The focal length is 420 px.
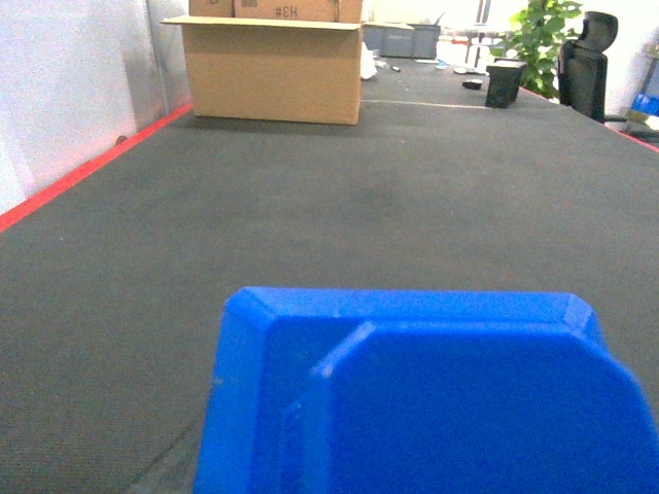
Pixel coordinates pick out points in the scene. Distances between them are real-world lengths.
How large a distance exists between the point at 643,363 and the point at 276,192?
562 millimetres

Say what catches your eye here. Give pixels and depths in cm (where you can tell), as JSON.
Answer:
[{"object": "plant", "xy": [542, 31]}, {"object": "pale wall", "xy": [61, 92], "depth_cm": 75.9}]

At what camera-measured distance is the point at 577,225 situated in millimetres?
663

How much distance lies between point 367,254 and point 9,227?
1.648 ft

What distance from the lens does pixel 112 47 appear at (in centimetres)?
90.5

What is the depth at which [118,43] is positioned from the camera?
3.040 feet

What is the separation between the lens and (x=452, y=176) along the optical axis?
83.3 centimetres

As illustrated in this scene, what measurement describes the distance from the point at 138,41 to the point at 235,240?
29.42 inches

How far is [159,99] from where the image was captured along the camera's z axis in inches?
45.07

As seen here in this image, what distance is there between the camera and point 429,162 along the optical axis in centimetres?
90.5

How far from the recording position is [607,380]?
5.5cm

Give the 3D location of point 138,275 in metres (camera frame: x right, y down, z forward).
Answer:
(-0.239, 0.021, 0.495)

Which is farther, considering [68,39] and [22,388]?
[68,39]

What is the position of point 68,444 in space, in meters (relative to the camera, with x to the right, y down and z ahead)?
(-0.200, 0.138, 0.306)

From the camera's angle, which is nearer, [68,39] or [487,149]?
[68,39]

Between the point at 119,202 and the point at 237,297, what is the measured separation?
68.9cm

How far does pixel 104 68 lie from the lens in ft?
2.89

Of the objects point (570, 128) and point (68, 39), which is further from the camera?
point (570, 128)
